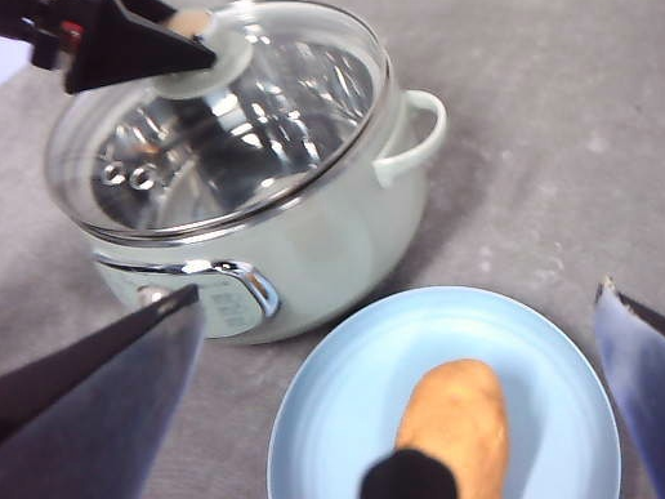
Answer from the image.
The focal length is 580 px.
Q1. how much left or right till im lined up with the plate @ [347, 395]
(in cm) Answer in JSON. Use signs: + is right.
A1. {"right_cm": -3.4}

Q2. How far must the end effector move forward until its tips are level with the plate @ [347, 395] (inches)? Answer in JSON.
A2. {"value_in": 7.6}

